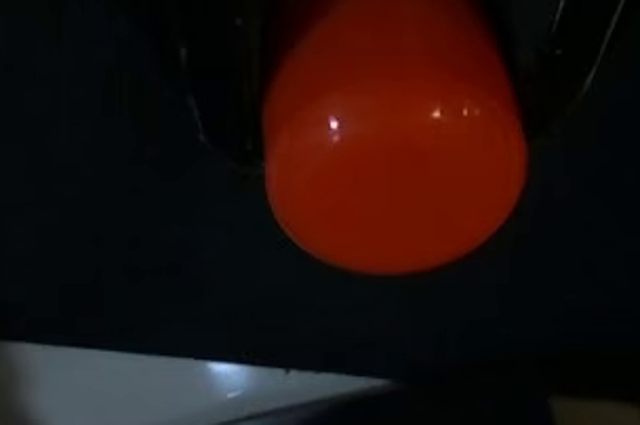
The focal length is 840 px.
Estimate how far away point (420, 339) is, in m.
0.706
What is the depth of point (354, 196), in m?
0.076
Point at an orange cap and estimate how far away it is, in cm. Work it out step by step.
Position in the image: (390, 114)
Opposite edges: (274, 74), (501, 63)
Apparent size = sqrt((501 - 274)^2 + (74 - 63)^2) = 227 px
Physical size: about 2.0 cm
Depth = focal length * physical size / apparent size = 840 * 2.0 / 227 = 7.4 cm
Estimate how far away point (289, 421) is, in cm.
71.1
